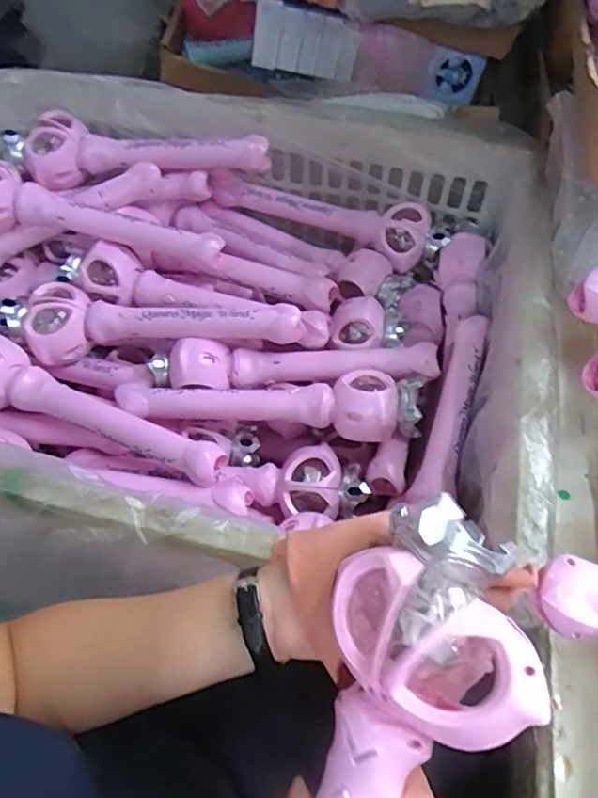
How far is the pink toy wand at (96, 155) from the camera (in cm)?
76.9
